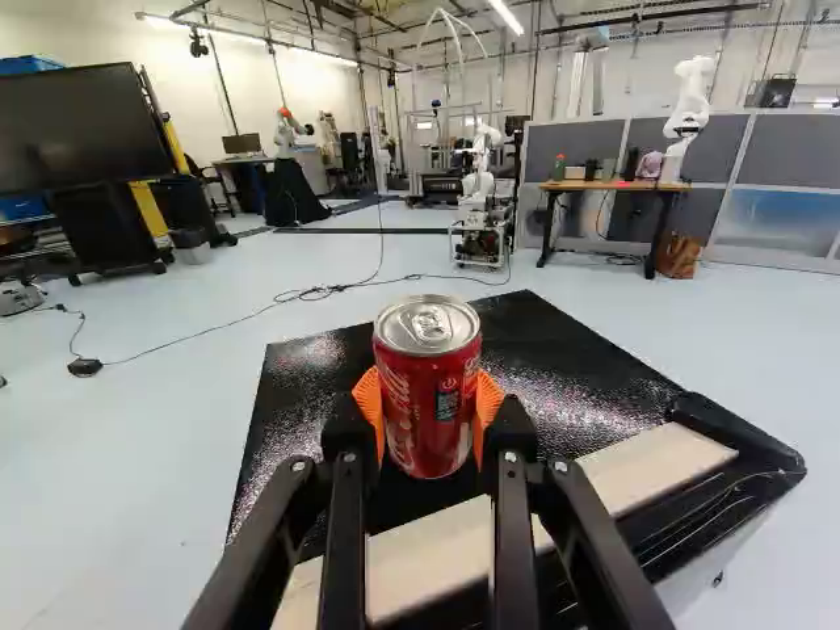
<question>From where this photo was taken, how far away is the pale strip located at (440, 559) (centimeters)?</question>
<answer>Approximately 22.8 cm.</answer>
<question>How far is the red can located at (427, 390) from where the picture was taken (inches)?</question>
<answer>Roughly 6.4 in.</answer>
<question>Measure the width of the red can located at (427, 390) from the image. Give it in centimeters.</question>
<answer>5.1 cm, roughly.</answer>
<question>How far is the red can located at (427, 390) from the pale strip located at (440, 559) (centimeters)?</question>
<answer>Somewhere around 15.0 cm.</answer>
